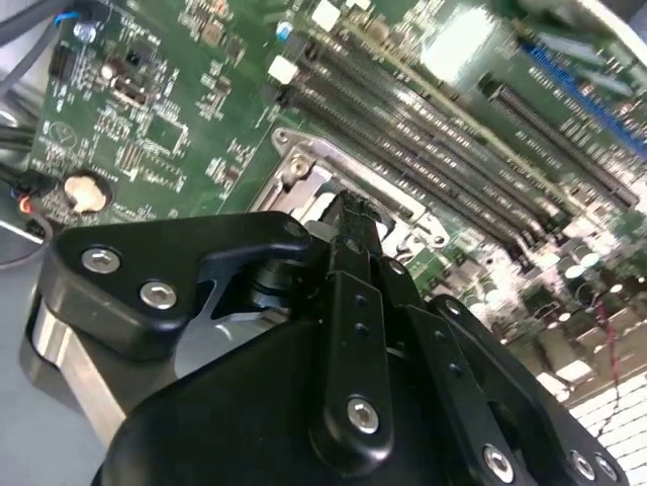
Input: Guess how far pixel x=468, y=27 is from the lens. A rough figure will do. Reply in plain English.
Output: The depth is 6 inches.
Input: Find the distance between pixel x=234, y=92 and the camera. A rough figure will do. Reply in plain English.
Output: Its depth is about 7 inches.
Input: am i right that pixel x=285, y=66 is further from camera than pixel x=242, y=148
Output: no
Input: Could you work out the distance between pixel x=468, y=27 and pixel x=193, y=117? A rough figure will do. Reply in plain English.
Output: Around 5 inches, point to point.
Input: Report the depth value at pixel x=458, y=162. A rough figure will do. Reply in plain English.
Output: Roughly 7 inches.
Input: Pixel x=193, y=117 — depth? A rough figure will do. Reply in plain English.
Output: Depth: 7 inches.
